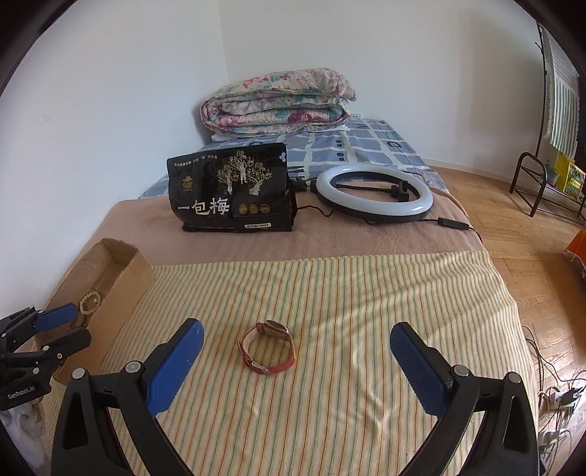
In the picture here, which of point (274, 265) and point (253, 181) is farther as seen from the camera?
point (253, 181)

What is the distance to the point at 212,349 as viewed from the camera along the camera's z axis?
0.235 metres

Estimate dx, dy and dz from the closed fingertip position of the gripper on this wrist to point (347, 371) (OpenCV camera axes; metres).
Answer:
(0.052, 0.082, 0.073)

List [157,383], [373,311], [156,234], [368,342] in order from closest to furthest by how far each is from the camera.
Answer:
1. [157,383]
2. [368,342]
3. [373,311]
4. [156,234]

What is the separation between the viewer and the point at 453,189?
1.097 m

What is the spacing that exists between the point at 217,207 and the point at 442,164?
1.672 meters

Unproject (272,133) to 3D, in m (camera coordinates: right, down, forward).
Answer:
(-0.109, -0.584, 0.970)

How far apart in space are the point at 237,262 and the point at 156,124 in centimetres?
80.7

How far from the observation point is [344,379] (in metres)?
0.197

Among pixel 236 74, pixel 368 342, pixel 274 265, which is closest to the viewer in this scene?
pixel 368 342

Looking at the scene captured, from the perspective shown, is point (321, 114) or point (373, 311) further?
point (321, 114)

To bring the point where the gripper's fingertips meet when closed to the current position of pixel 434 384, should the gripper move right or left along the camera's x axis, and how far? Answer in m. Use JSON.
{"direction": "right", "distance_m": 0.049}

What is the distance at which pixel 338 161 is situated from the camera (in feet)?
2.120

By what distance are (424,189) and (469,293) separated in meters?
0.252

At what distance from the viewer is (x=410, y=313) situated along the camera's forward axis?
24.0 centimetres

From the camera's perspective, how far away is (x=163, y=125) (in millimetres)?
720

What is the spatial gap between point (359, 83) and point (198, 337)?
5.093 feet

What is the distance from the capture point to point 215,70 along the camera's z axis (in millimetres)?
966

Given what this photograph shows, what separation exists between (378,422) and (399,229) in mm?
303

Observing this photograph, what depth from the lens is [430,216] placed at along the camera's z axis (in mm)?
378

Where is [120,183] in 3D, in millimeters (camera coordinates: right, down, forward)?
(-597, -243, 572)

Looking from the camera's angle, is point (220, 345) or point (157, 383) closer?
point (157, 383)

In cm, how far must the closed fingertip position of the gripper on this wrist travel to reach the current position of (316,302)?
14.4

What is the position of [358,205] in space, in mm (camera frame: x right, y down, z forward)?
(106, -83, 362)

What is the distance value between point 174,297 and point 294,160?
564 millimetres

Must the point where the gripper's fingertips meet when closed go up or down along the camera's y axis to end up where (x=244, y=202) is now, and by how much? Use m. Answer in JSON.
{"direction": "up", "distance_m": 0.123}

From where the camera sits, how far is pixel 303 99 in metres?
0.837
